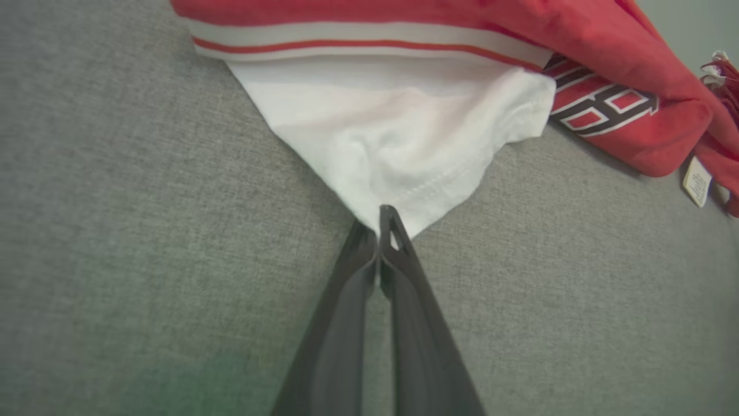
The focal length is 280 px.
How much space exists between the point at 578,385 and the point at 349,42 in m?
0.17

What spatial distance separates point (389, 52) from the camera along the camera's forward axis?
11.3 centimetres

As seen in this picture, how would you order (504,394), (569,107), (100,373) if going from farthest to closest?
(569,107) → (504,394) → (100,373)

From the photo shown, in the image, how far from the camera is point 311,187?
0.10 metres

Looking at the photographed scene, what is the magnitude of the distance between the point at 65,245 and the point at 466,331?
4.93 inches

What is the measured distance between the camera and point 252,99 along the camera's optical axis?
3.85 inches

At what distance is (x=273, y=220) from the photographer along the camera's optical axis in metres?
0.09

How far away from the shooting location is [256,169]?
0.09 meters

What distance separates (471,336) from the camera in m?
0.10

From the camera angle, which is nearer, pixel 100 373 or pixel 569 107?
pixel 100 373

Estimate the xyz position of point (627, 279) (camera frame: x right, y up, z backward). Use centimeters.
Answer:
(13.0, -4.0, -13.7)

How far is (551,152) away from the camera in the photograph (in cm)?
14.6

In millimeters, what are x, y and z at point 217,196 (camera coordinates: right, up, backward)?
(-46, 1, -85)

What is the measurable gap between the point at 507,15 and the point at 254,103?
99mm

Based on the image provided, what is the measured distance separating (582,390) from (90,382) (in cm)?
17.1

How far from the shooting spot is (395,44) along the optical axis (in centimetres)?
11.1

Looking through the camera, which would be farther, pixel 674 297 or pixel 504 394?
pixel 674 297

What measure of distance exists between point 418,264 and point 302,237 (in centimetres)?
3.8

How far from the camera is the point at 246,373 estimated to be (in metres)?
0.08

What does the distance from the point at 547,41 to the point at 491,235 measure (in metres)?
0.08

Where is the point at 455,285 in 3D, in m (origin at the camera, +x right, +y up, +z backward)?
(0.032, -0.032, -0.105)

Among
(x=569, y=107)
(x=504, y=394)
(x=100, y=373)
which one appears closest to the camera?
(x=100, y=373)

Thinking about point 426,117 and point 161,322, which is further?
point 426,117
